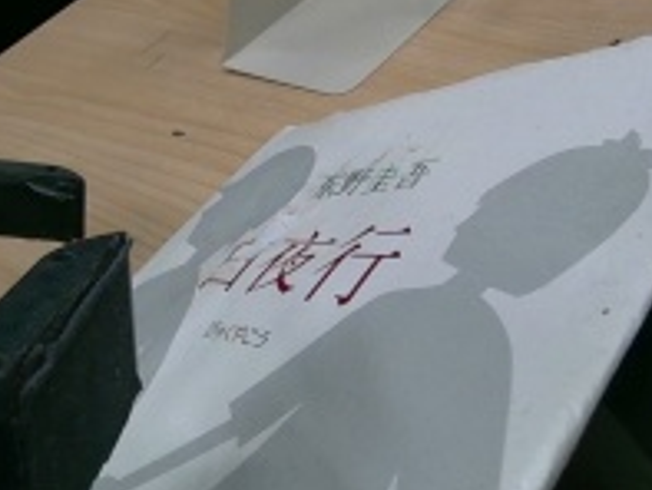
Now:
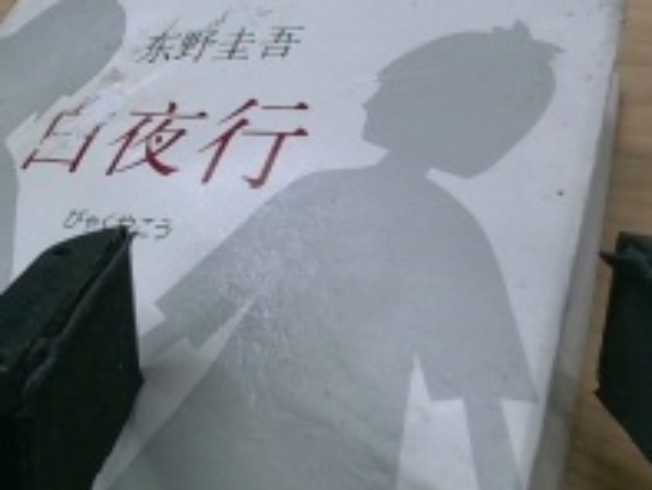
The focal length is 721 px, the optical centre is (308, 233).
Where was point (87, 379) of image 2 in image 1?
on the gripper
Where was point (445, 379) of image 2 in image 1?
moved
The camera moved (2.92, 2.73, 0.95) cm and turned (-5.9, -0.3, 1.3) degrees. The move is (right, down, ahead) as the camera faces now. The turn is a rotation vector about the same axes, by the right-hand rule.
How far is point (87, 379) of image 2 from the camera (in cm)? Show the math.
In image 1: it moves with the camera, so can't triangulate
Depth by eye ≈ 7.6 cm
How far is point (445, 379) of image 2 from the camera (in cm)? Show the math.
In image 1: it moved, so can't triangulate
Depth by eye ≈ 8.2 cm
